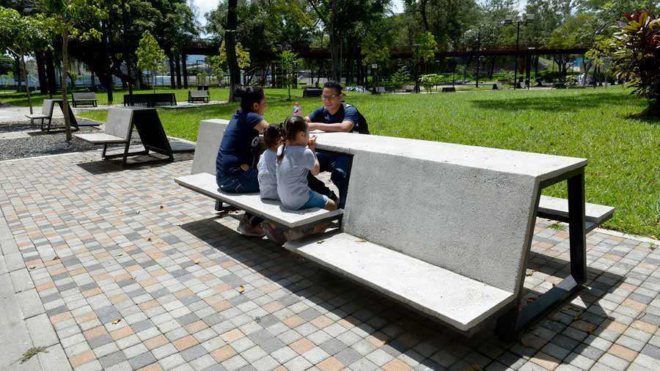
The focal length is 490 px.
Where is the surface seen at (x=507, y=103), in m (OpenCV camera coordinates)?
(5.81, -2.71, 16.11)

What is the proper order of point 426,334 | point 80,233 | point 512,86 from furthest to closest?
point 512,86, point 80,233, point 426,334

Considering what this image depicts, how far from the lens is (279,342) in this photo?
3129mm

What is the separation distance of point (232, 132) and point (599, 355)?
3.69 metres

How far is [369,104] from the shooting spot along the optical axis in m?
19.1

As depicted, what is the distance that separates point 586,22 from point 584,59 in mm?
5494

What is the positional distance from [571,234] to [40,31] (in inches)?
687

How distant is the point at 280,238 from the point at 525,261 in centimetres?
261

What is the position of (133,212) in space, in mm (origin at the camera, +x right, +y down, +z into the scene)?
(-2446, 334, 6117)

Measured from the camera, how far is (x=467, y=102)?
17.7 m

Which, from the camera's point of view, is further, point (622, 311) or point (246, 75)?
point (246, 75)

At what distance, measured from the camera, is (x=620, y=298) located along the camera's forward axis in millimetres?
3605

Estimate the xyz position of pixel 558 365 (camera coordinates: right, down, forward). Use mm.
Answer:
(1315, 1036, 2824)

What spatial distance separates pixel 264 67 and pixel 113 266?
189 feet

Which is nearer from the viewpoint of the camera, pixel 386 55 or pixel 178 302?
pixel 178 302

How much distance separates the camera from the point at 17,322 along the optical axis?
343cm

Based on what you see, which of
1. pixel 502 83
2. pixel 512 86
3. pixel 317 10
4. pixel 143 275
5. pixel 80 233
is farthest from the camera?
pixel 502 83

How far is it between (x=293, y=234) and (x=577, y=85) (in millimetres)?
39883

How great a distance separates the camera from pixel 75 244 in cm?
502

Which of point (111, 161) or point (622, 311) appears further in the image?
point (111, 161)

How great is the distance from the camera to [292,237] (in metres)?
4.58

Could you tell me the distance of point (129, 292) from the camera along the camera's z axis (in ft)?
12.8

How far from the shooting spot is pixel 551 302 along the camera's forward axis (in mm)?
3379
